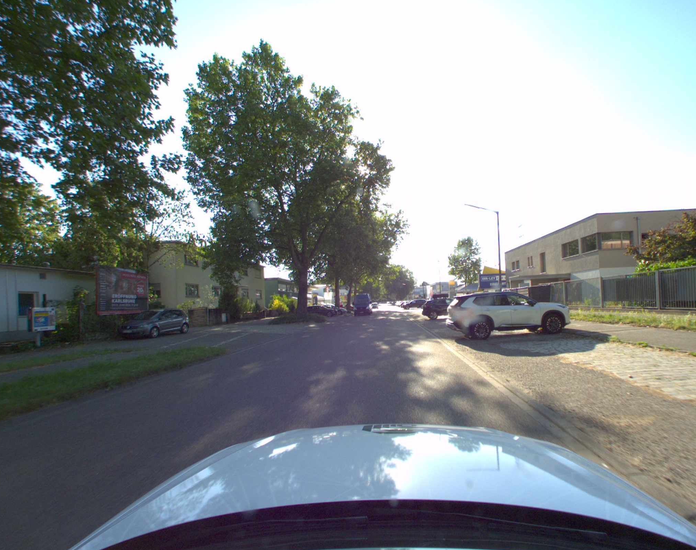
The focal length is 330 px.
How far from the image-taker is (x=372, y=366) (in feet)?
23.5

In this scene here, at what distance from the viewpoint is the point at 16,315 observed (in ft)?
55.8

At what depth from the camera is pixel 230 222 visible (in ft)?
82.5

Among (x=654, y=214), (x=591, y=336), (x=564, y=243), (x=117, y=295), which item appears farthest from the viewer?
(x=564, y=243)

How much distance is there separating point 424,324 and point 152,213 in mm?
15304

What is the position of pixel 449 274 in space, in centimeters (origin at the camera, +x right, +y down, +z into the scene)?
(2233, -12, 7038)

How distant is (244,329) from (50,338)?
28.4 feet

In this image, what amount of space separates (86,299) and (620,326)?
2634 centimetres

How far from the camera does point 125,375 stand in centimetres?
750

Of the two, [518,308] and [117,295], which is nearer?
[518,308]

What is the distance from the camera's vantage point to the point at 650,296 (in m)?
14.7

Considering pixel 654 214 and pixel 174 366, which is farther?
pixel 654 214

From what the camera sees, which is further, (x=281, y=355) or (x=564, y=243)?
(x=564, y=243)

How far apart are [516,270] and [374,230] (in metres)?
23.8

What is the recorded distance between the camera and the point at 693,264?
42.3 ft

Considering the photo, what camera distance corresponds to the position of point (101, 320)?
1922cm

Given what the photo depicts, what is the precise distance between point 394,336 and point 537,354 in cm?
630

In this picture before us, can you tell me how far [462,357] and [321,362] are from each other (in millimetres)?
3450

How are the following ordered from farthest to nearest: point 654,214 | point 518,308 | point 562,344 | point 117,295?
1. point 654,214
2. point 117,295
3. point 518,308
4. point 562,344

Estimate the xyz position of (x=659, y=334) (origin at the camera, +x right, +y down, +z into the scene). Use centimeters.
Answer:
(873, 163, 825)

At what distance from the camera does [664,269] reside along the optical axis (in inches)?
553

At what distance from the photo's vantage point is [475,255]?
7029cm

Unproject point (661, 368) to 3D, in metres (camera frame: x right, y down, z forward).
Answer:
(5.47, 1.60, 5.10)
